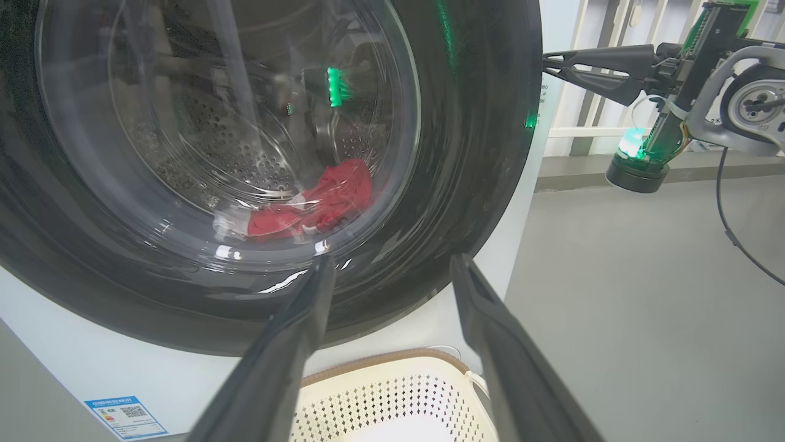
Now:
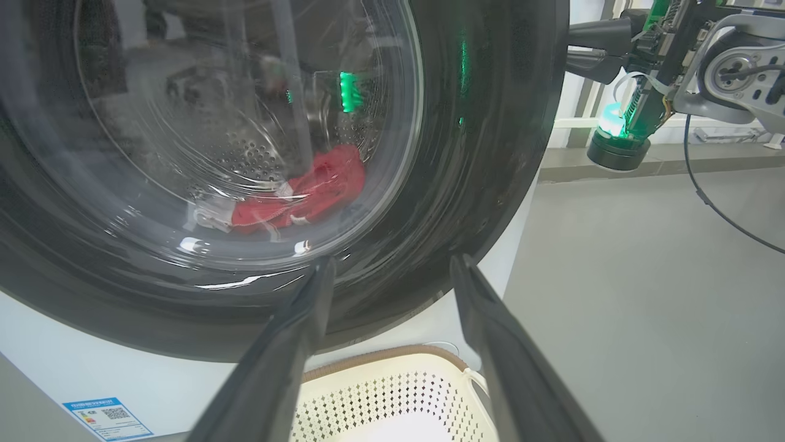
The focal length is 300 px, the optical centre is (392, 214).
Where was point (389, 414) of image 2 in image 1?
[393, 415]
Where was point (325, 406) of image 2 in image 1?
[332, 407]
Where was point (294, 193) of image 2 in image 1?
[306, 202]
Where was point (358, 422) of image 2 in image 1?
[363, 423]
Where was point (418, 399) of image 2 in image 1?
[421, 401]
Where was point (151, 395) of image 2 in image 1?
[168, 394]
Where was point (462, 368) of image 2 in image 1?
[464, 371]
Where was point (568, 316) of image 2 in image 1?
[569, 322]
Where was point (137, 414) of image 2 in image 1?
[153, 412]
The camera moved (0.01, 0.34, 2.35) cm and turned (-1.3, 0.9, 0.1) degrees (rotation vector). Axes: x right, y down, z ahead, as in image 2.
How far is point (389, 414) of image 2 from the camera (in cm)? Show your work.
Match in image 1: (393, 415)
Lens distortion: small
Without the rotation = (393, 415) rotated by (1.3, -0.9, -0.1) degrees = (389, 405)
Shift in y = 405 - 414 = -9 px, too small to triangulate
Depth by eye ≈ 45.7 cm
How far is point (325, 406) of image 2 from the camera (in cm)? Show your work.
Match in image 1: (332, 407)
Lens distortion: small
Without the rotation = (332, 407) rotated by (1.3, -0.9, -0.1) degrees = (328, 398)
Shift in y = 398 - 406 = -8 px, too small to triangulate
Depth by eye ≈ 40.9 cm
